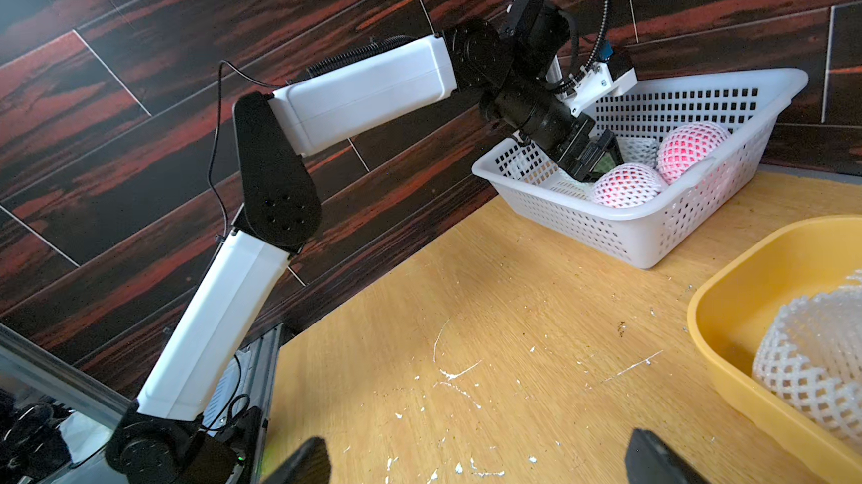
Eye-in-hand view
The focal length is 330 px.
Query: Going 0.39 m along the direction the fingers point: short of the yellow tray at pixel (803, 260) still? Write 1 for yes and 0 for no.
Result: 0
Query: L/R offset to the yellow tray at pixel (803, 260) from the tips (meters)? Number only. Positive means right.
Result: 0.262
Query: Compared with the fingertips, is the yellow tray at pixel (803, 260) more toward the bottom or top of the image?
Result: top
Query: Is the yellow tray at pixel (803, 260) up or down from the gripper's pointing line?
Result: down
